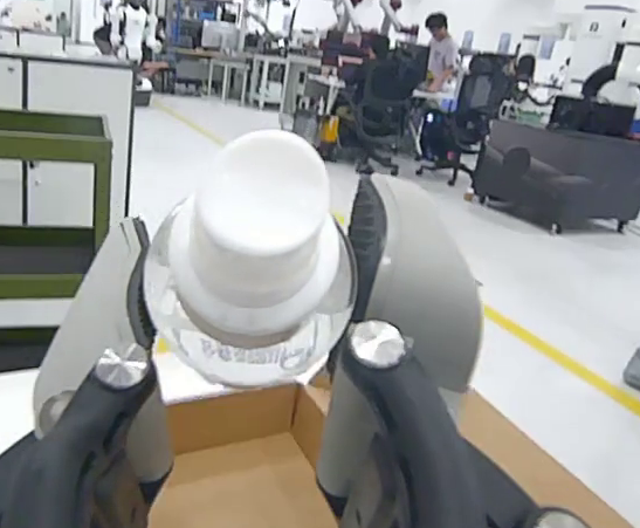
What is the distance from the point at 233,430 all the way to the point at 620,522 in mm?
384

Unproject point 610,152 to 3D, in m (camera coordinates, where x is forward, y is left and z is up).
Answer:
(3.168, -1.602, 0.622)

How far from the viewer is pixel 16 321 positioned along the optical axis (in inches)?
71.45

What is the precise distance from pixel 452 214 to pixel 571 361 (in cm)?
160.4

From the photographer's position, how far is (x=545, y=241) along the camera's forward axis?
3180 millimetres

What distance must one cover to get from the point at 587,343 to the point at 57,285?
1862 mm

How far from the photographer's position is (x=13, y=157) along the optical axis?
3.346 feet

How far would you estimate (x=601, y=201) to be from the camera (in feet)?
10.85

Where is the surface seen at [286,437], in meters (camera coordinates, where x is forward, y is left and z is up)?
(0.618, 0.041, -0.187)

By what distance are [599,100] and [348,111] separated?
1.72 metres

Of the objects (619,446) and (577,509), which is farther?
(619,446)

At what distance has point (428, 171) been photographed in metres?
4.60

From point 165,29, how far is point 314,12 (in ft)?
4.96

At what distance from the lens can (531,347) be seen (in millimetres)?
2070

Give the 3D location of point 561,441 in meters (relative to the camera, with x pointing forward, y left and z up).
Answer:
(1.612, -0.654, -0.487)

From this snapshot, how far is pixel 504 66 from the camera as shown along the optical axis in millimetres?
3816

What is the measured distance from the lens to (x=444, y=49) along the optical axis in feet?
12.89

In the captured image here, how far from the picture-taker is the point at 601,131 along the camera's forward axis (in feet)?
10.74

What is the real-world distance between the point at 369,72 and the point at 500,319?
2124 millimetres

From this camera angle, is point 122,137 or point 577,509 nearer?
point 577,509
